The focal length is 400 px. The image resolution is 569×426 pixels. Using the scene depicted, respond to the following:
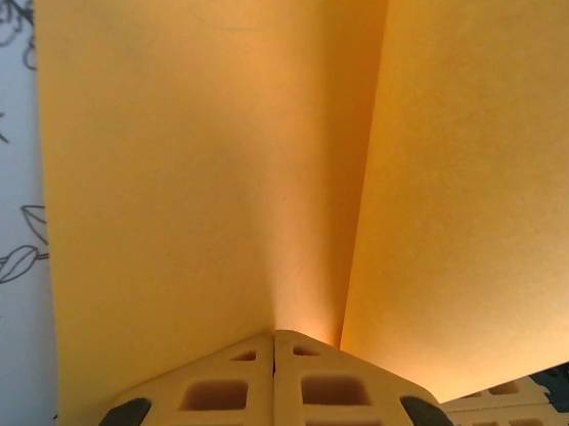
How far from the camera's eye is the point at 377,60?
0.269 feet

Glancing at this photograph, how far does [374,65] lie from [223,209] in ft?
0.140

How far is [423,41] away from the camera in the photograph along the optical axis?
2.70 inches

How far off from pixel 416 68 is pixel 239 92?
1.24 inches

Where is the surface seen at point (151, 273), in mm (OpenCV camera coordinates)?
(-22, 10, 66)

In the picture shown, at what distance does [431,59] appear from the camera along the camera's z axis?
2.73 inches

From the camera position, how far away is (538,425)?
0.127 metres

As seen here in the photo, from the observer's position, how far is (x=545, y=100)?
71 millimetres

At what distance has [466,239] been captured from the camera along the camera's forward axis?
0.274ft

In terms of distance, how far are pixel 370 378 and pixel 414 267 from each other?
2.8 centimetres

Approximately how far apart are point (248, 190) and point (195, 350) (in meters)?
0.033

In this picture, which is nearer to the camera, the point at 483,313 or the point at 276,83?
the point at 276,83

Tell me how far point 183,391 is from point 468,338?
0.220 feet

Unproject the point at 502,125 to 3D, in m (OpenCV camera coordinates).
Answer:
(0.039, -0.016, 0.073)

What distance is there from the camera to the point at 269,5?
0.202 feet

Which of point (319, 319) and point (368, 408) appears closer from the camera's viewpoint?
point (368, 408)

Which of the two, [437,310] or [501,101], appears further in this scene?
[437,310]

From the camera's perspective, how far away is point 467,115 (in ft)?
0.238

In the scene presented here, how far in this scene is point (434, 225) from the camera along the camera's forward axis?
8.3 centimetres

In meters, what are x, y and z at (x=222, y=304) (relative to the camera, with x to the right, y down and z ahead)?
(-0.012, 0.018, 0.079)
